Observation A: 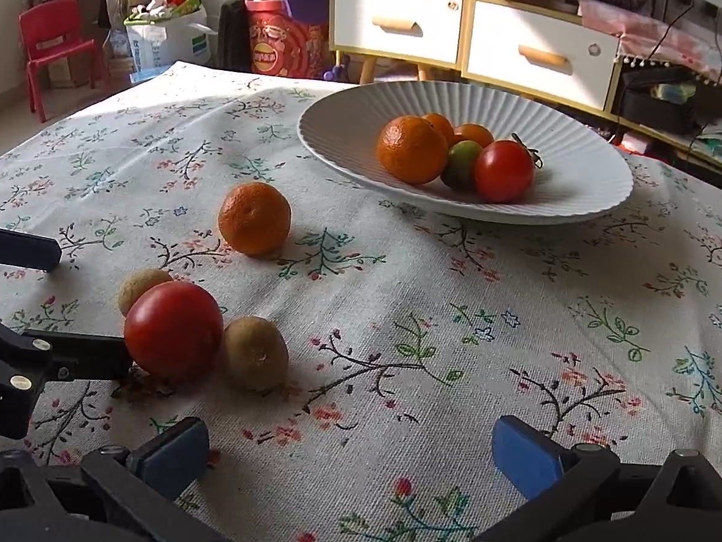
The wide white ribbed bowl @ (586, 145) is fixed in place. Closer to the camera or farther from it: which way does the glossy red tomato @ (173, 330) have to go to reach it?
farther
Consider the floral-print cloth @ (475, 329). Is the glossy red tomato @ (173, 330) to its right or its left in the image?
left
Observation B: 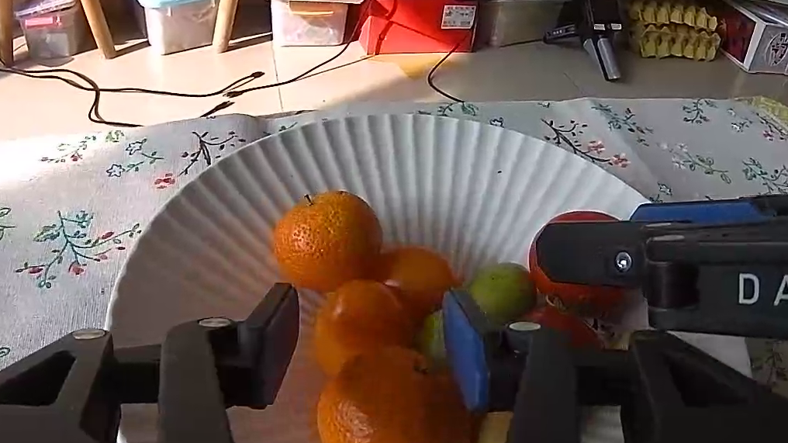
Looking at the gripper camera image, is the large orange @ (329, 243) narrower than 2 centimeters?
no
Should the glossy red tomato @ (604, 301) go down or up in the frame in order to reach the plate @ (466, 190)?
up
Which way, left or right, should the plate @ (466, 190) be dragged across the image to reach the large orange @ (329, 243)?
left
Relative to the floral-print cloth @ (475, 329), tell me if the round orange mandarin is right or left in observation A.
left
